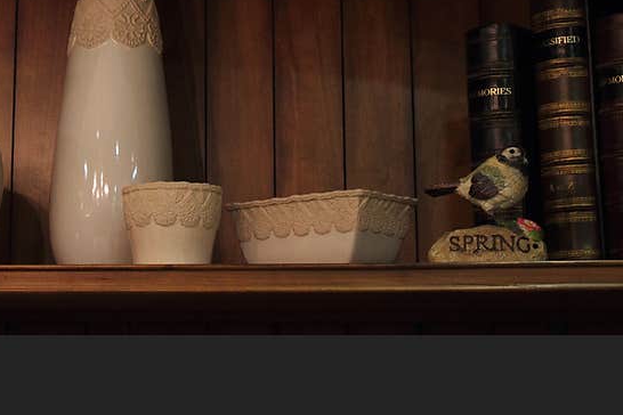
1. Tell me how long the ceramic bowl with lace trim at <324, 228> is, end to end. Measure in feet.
0.7 feet end to end.
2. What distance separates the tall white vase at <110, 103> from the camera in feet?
The depth is 8.3 feet.
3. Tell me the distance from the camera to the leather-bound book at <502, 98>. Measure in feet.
About 8.0 feet from the camera.
